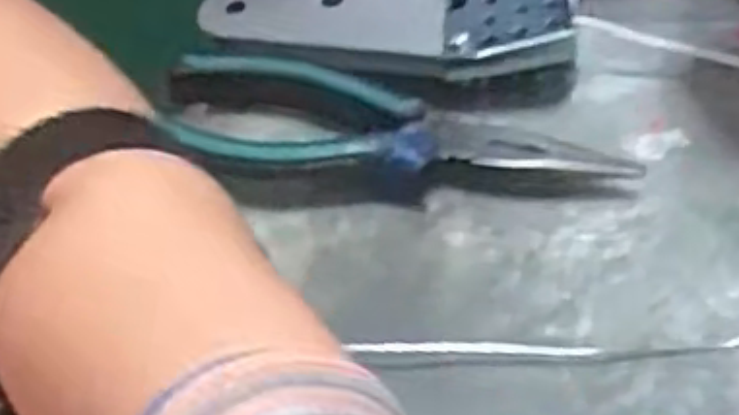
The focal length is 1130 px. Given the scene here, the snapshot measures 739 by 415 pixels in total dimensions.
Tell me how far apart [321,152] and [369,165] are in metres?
0.017

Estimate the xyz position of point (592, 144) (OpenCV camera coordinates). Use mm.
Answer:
(74, -21, 373)

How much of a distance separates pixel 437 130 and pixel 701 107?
99 millimetres

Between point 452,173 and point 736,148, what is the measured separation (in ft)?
0.326

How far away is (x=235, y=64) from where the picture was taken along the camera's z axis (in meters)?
0.388

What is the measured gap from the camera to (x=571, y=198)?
369 millimetres

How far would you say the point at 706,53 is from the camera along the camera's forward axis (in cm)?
40.2

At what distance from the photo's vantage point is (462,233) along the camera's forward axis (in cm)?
36.3

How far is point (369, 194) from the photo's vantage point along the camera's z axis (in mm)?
373

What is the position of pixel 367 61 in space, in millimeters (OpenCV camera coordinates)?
(-1, -52, 396)

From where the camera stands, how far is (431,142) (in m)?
0.365

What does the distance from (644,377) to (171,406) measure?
195mm

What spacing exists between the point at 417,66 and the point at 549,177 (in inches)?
2.41

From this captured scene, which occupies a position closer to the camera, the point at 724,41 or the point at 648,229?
the point at 648,229

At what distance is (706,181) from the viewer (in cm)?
37.3

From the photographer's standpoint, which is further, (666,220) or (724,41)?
(724,41)

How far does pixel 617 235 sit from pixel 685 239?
21 millimetres

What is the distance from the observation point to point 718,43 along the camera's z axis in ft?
1.337

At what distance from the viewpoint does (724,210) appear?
0.365 m

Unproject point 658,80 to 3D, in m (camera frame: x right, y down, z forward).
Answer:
(0.103, -0.045, 0.403)
